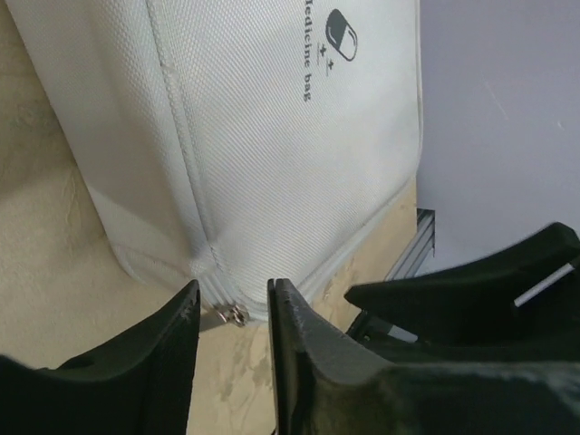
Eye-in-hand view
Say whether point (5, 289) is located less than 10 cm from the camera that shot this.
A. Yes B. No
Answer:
B
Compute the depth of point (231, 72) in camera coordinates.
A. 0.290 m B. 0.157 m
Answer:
B
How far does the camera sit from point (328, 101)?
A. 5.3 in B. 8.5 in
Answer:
B
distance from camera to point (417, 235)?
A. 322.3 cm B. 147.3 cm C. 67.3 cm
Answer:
C
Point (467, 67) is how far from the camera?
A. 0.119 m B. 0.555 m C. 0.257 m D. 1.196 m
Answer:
B
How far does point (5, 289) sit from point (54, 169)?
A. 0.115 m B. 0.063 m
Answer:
B
